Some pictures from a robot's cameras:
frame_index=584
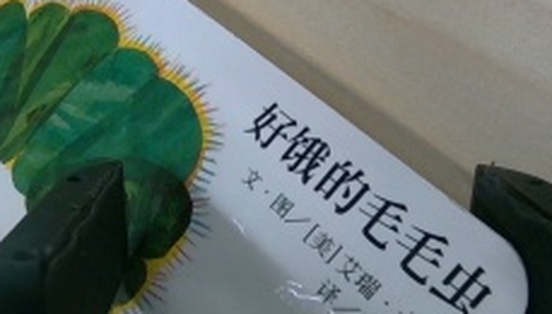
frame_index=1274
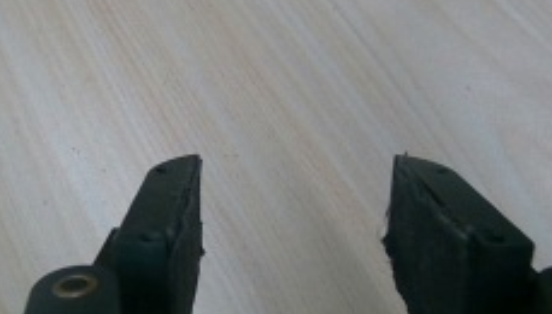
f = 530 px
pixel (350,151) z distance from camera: 18.0 cm.
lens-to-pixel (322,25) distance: 19.4 cm.
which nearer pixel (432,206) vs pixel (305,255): Pixel (432,206).
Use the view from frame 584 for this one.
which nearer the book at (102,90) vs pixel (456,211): Pixel (456,211).
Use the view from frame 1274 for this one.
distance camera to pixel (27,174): 18.8 cm.
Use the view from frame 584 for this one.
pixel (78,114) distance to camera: 13.3 cm.
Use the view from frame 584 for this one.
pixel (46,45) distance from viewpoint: 14.8 cm.
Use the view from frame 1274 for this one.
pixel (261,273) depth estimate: 17.1 cm.
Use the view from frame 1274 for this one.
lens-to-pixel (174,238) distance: 7.6 cm.
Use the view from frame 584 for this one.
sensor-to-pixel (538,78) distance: 12.0 cm.
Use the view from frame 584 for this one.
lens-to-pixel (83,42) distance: 14.1 cm.
